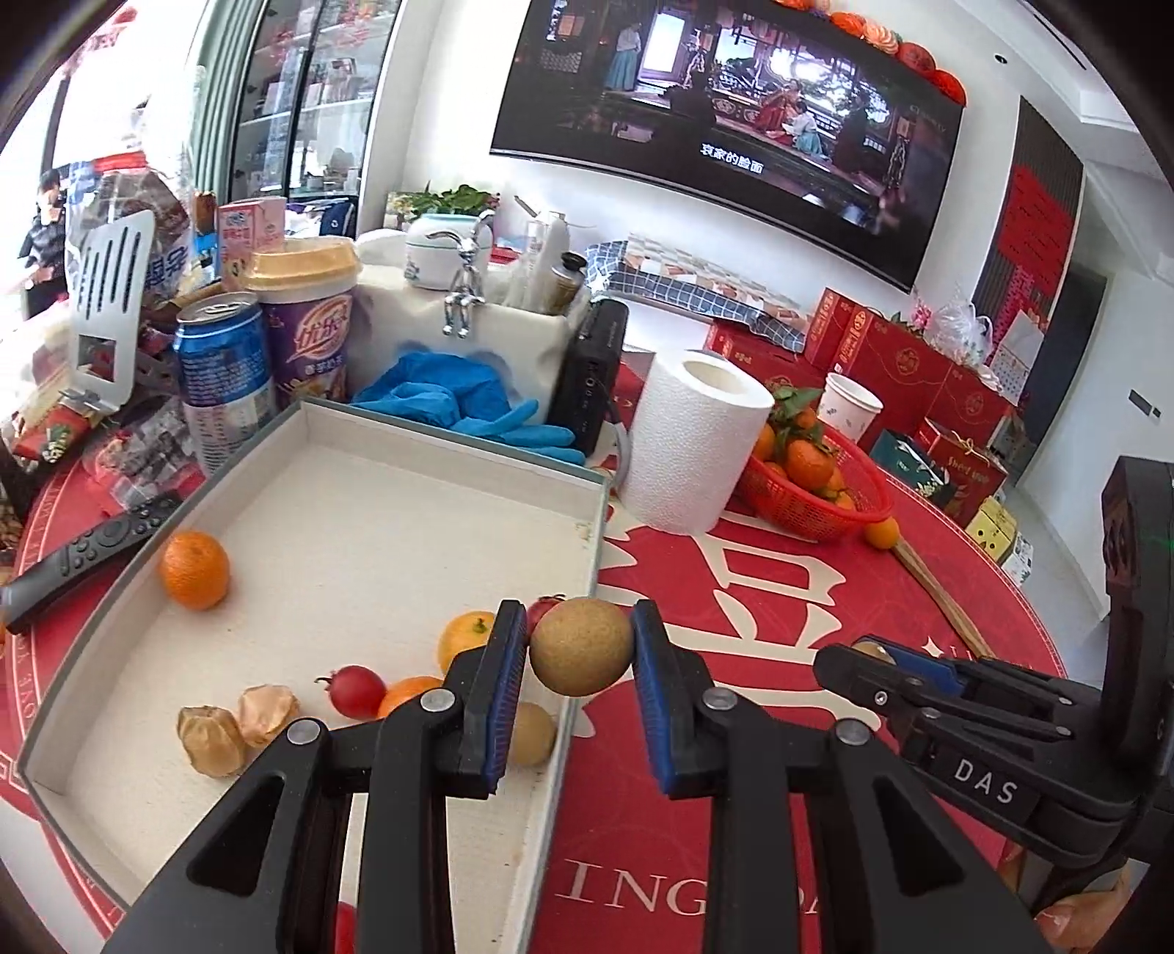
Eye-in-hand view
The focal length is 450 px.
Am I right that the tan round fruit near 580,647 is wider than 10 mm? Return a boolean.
True
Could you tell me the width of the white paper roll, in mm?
Approximately 72 mm.
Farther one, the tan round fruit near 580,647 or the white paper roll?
The white paper roll.
